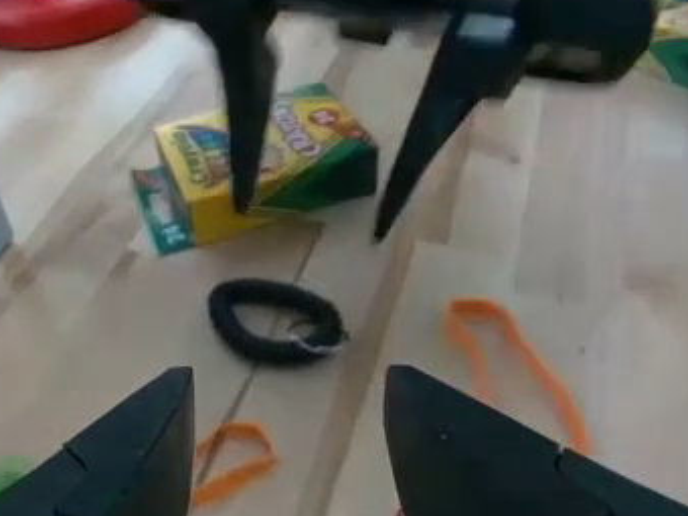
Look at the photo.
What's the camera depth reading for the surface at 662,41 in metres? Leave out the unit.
0.404
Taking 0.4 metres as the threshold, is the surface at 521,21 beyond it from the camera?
no
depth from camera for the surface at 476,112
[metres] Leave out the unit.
0.390
